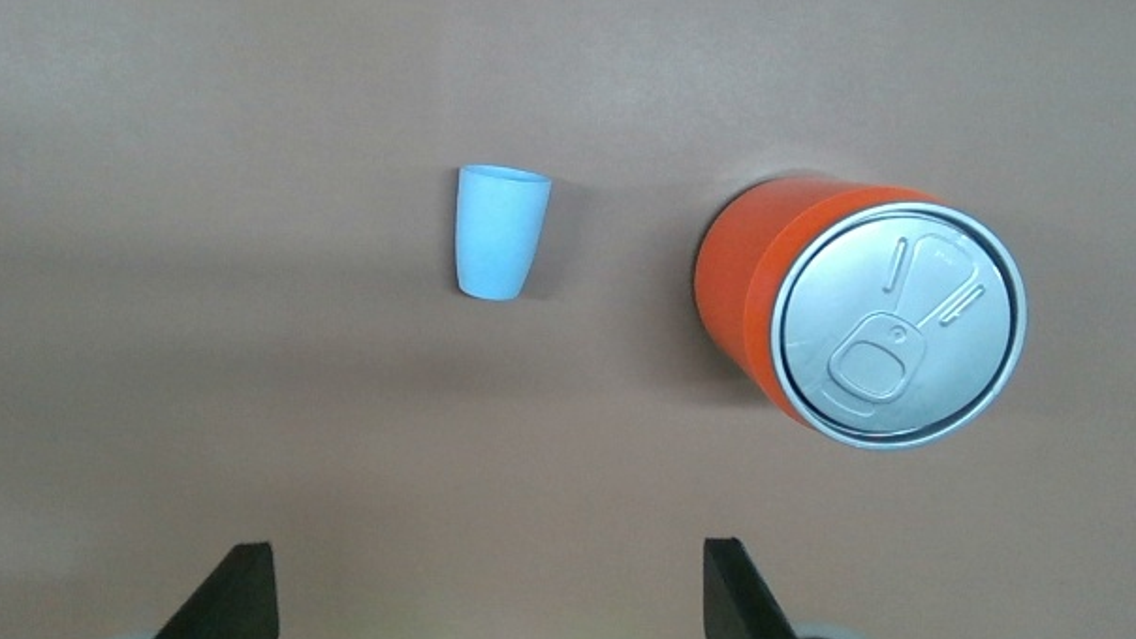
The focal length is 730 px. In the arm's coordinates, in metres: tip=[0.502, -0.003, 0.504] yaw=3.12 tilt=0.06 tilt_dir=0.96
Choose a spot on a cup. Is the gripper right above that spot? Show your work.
Cup: pixel (503, 200)
Spot straight below the gripper: (541, 258)
Gap right in the image ≈ -0.028 m
Gap up in the image ≈ 0.056 m
Image right, in the arm's axes = (cos(yaw), sin(yaw)) = (cos(3.12), sin(3.12)) = (-1.000, 0.022)
Image up, in the arm's axes = (-sin(yaw), cos(yaw)) = (-0.022, -1.000)
Move = gap right × image right + gap up × image up = -0.028 × (-1.000, 0.022) + 0.056 × (-0.022, -1.000) = (0.027, -0.057) m
Target = tip + move = (0.502, -0.003) + (0.027, -0.057) = (0.529, -0.060) m
Distance to move = √(0.027² + (-0.057)²) = 0.063 m
Lined up (within 0.02 m)? 0.063 ≥ 0.02, so no
